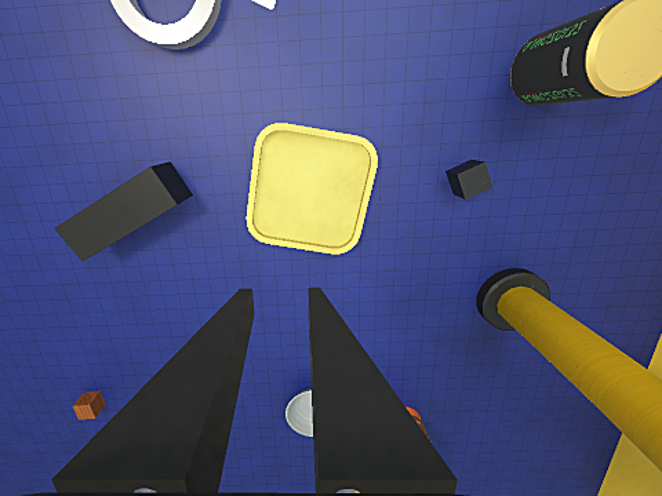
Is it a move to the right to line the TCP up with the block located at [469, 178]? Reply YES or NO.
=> YES
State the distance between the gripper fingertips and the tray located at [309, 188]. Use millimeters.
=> 281
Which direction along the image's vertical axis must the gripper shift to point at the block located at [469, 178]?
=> up
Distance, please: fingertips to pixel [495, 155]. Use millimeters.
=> 379
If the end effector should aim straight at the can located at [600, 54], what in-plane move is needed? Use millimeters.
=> 251 to the right and 128 up
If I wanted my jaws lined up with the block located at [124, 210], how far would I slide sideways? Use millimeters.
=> 188 to the left
